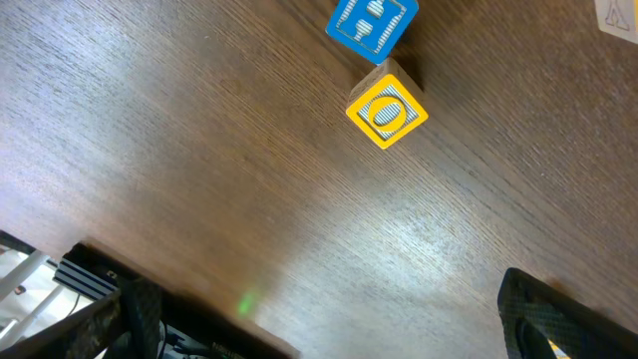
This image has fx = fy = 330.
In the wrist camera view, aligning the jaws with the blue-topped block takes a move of 2 cm right and 7 cm up.
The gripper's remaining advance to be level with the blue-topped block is 8 cm.
